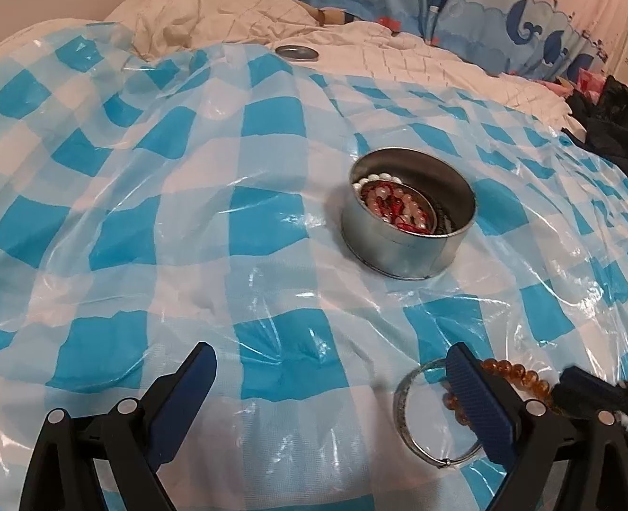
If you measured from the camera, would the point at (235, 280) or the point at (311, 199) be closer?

The point at (235, 280).

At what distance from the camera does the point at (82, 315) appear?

136 mm.

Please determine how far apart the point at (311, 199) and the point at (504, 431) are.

201 mm.

